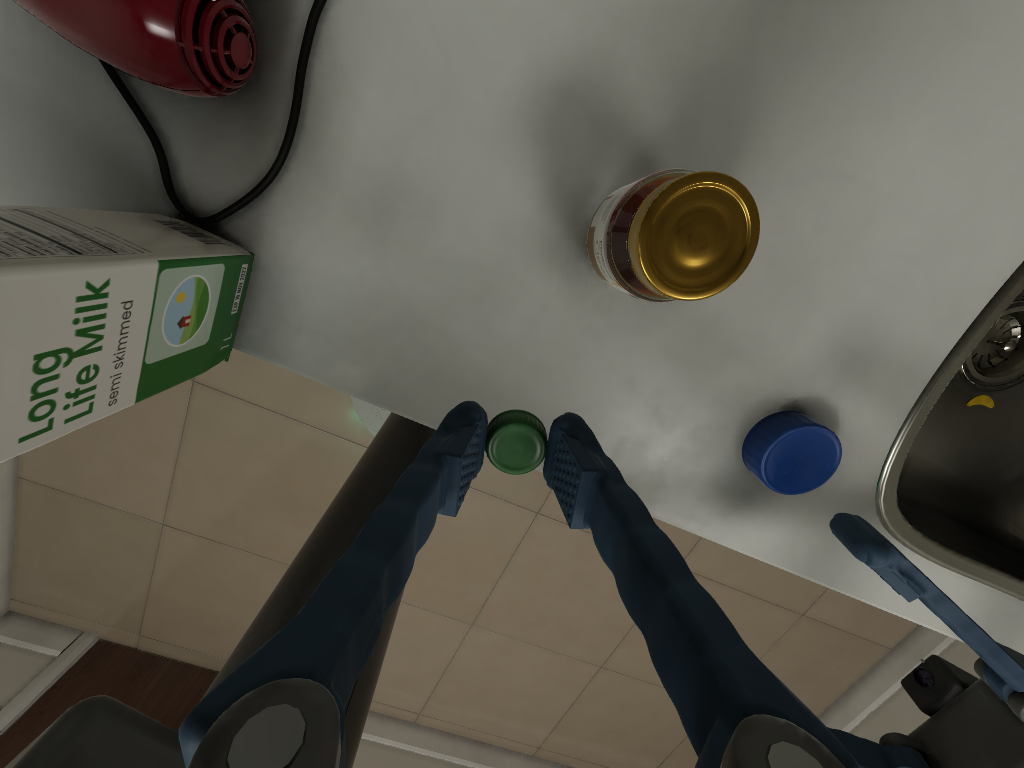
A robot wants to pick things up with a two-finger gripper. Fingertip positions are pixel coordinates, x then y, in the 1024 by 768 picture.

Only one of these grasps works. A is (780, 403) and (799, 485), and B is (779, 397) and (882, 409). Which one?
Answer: A

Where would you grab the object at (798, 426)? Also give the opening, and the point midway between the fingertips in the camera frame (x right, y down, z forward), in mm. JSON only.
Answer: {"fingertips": [[745, 483], [824, 409]], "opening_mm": 85, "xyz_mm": [225, 53, 333]}

